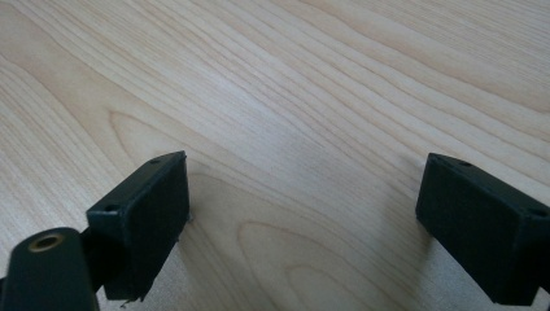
**Question:** In this image, which is closer: the point at (518, 192) or the point at (431, 113)?
**Answer:** The point at (518, 192) is the nearer one.

**Question:** What's the camera's distance to the point at (239, 249) in cm?
**Answer:** 9.4 cm, roughly.

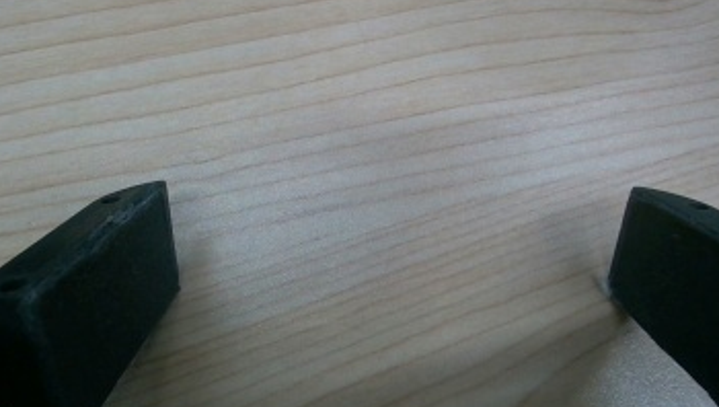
**Question:** What's the camera's distance to the point at (296, 194) in cm?
**Answer:** 10.5 cm, roughly.

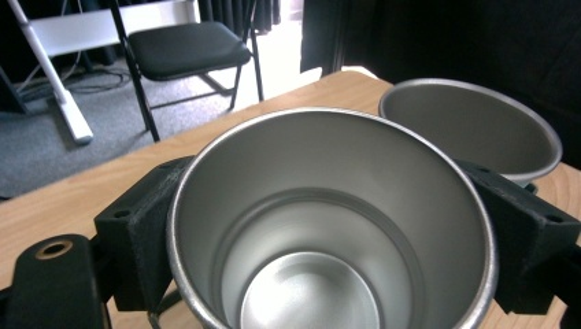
**Question:** What's the camera's distance to the point at (265, 314) in cm?
**Answer:** 10.1 cm, roughly.

